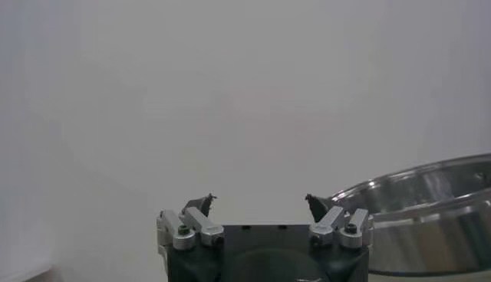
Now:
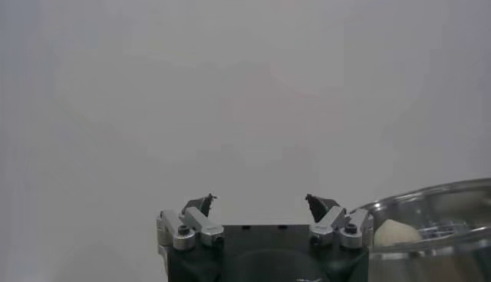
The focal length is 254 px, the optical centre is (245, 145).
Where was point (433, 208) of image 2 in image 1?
[424, 185]
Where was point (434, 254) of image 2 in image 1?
[422, 221]
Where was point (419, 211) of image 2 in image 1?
[411, 189]
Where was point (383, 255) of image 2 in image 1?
[373, 224]
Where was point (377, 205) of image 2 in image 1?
[371, 184]
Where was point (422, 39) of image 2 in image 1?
[417, 19]
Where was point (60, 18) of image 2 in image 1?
out of view
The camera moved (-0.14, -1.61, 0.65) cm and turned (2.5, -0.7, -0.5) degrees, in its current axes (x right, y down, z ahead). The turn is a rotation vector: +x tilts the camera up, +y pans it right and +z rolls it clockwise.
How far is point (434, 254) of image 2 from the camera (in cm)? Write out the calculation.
Match in image 1: (422, 221)
Lens distortion: small
Without the rotation = (422, 221) rotated by (-2.5, 0.7, 0.5) degrees = (429, 236)
Shift in y = 236 - 254 = -18 px
Pixels from centre = 236 - 145 = 91 px
Depth = (focal length * move down - pixels from centre * move ahead) / shift = (254 * (-1.61) - 91 * 0.65) / (-18) = (-408.94 - 59.15) / (-18) = -468.09 / (-18) = 26.0 cm
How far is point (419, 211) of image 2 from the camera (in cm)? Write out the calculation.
Match in image 1: (411, 189)
Lens distortion: small
Without the rotation = (411, 189) rotated by (-2.5, 0.7, 0.5) degrees = (416, 202)
Shift in y = 202 - 211 = -9 px, too small to triangulate
Depth ≈ 48.3 cm
